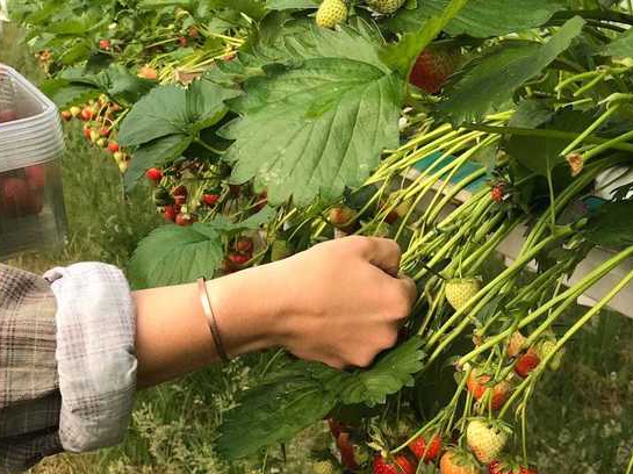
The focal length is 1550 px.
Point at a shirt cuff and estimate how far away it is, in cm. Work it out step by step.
Position in the image: (93, 353)
Edges: (91, 263), (95, 449)
Span in pixels = sqrt((95 - 91)^2 + (449 - 263)^2) = 186 px
Actual span ≈ 12.6 cm
Depth = focal length * actual span / span in pixels = 1550 * 12.6 / 186 = 105.0 cm
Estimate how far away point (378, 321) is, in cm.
112.2
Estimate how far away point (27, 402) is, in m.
1.046
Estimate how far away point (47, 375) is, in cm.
104.4
